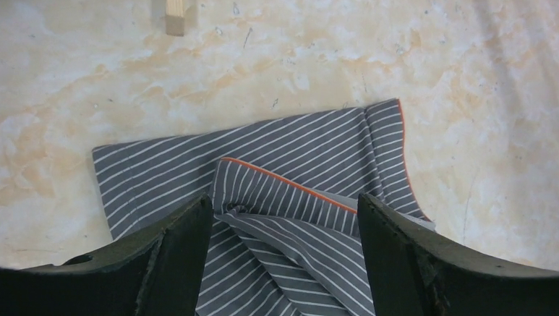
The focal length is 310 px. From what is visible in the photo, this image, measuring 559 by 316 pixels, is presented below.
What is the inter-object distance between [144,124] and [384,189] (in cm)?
18.7

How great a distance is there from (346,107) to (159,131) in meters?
0.147

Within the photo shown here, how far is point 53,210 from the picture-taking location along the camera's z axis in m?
0.183

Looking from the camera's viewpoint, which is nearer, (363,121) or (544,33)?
(363,121)

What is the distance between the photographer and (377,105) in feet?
0.846

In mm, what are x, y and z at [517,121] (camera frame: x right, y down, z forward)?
(252, -38, 324)

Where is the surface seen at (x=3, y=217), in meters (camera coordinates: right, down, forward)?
(-0.155, 0.033, 0.175)

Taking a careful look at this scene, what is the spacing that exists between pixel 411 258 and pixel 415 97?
235 millimetres

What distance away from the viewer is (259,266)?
0.200 m

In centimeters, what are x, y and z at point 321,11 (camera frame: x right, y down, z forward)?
(3.7, -12.8, 27.2)

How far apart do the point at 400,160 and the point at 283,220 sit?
0.122 m

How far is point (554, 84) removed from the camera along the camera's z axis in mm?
357

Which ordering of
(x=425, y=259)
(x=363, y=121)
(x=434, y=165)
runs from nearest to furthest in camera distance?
(x=425, y=259) < (x=363, y=121) < (x=434, y=165)

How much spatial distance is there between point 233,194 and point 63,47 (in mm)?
145

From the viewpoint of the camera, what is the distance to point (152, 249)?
8.3 centimetres

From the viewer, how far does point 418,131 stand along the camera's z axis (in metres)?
0.279

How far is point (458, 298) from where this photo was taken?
6.2 centimetres

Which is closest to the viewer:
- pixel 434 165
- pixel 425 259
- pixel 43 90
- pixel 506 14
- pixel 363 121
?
pixel 425 259

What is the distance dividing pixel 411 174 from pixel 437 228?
2.05 inches

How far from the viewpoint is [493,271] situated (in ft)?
0.197

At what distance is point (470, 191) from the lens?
0.285 metres

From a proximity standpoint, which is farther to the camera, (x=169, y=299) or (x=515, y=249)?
(x=515, y=249)
